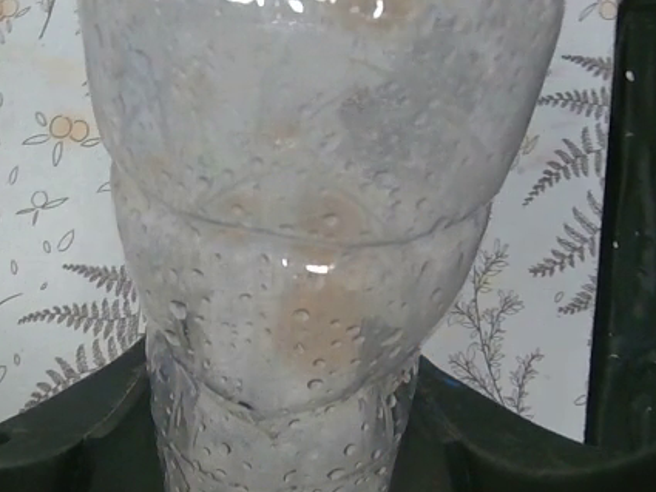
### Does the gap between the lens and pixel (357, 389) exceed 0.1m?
Nope.

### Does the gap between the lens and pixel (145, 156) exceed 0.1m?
Nope.

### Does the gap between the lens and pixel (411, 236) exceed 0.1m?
Nope.

